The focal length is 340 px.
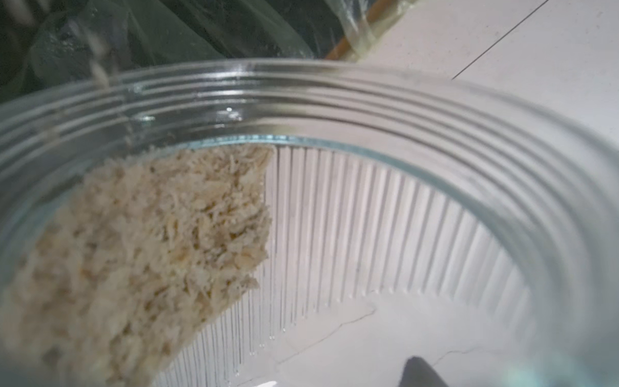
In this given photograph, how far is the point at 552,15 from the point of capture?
32.8 centimetres

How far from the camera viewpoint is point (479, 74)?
0.35 m

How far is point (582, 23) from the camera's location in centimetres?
32.7

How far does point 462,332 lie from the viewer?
129 millimetres

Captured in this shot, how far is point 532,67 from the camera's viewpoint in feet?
1.13

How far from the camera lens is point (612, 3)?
0.32 meters

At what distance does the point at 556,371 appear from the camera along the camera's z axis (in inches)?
2.43

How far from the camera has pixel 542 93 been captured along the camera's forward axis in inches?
13.87

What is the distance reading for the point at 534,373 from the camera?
6.3 centimetres
